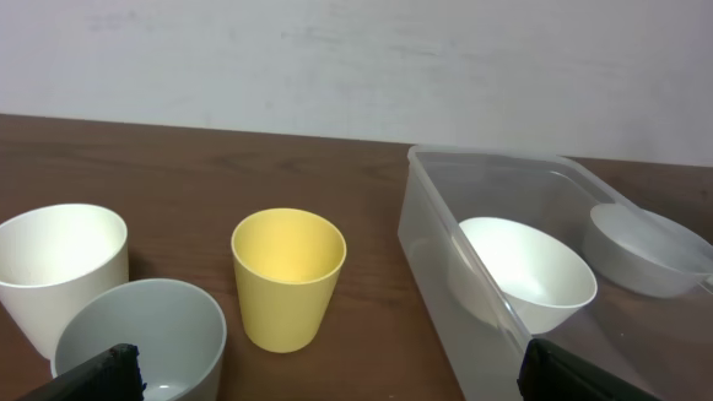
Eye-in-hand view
- the container at <643, 335> to the yellow cup at <289, 245> straight line: 12 inches
- range to the white cup at <52, 255>: 10 inches
- longest side of the yellow cup at <289, 245>: 4 inches
- proximity winner the white bowl at <545, 277> vs the yellow cup at <289, 245>: The yellow cup
- direct distance the white bowl at <545, 277>–the white cup at <52, 255>: 16 inches
